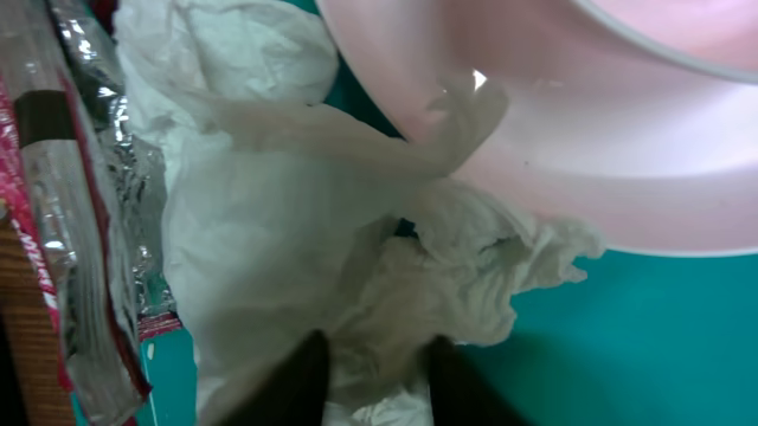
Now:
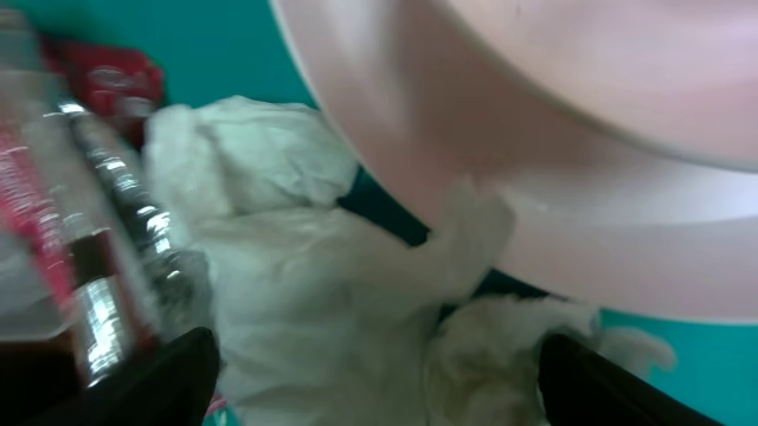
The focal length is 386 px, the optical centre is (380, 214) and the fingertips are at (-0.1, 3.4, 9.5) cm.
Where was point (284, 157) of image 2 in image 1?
[262, 57]
